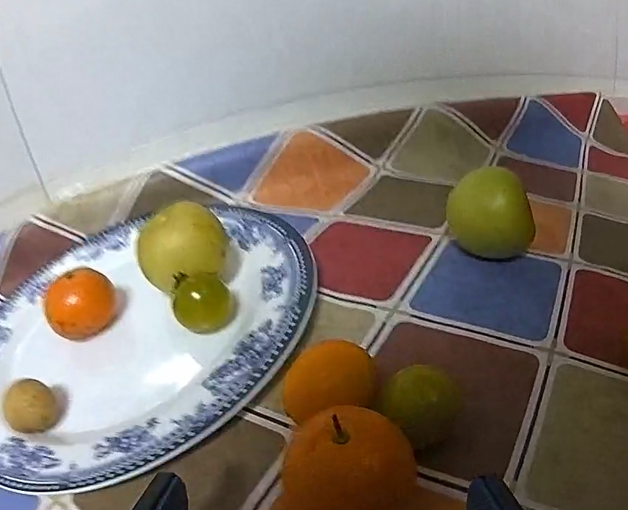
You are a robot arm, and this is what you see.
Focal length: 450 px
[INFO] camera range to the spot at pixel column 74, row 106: 298 mm.
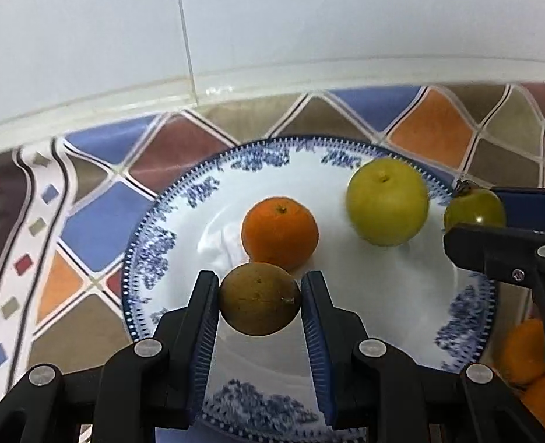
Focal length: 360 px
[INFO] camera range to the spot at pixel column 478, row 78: 289 mm.
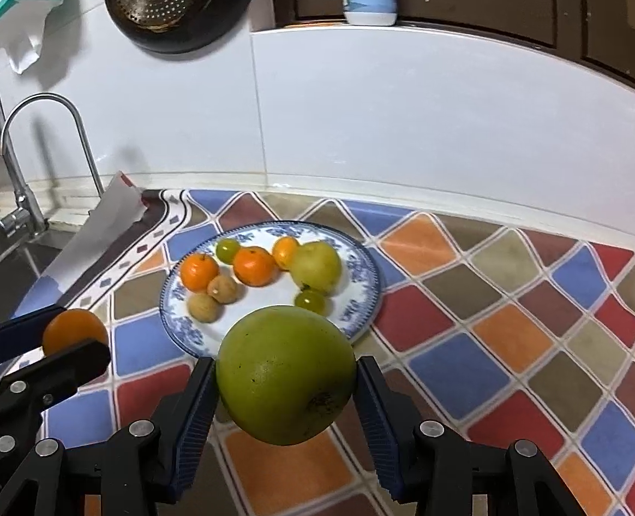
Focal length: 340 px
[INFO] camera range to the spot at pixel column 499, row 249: 348 mm.
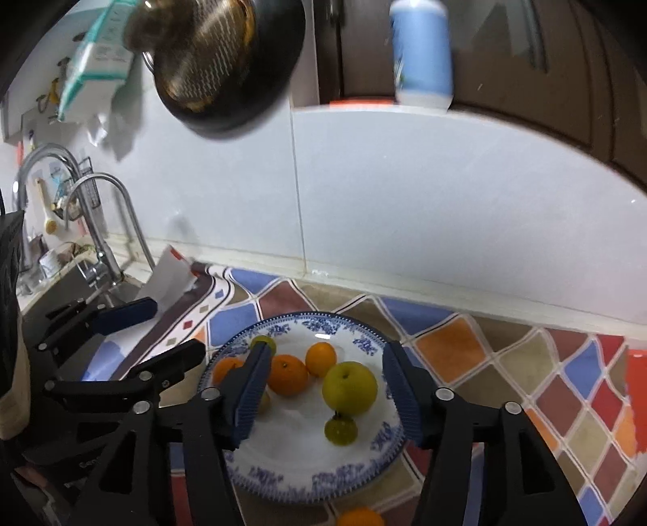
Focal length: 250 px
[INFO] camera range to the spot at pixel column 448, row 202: 216 mm.
